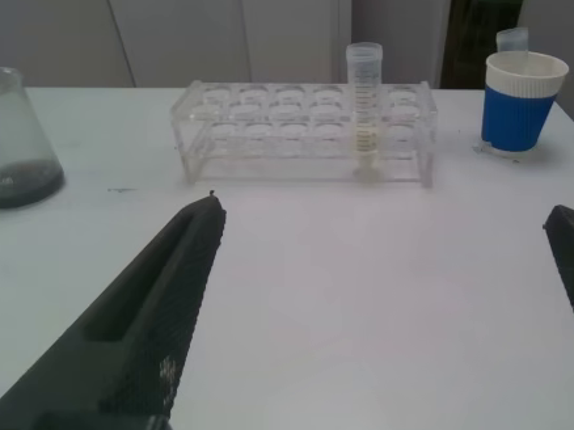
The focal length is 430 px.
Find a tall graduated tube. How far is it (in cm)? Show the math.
Position in the image: (362, 51)
Endpoints: (364, 42), (364, 164)
Size in the image = 164 − 42 = 122 px
True size ≈ 10.6 cm
Depth = focal length × true size ÷ size in the image = 430 × 10.6 ÷ 122 = 37.4 cm
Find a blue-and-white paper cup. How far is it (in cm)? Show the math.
Position in the image: (511, 89)
Endpoints: (521, 151), (528, 53)
Size in the image = √((528 − 521)² + (151 − 53)²) = 98 px
True size ≈ 10.0 cm
Depth = focal length × true size ÷ size in the image = 430 × 10.0 ÷ 98 = 43.9 cm
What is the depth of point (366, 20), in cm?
122.3
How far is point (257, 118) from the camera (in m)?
0.390
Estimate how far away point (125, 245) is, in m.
0.348
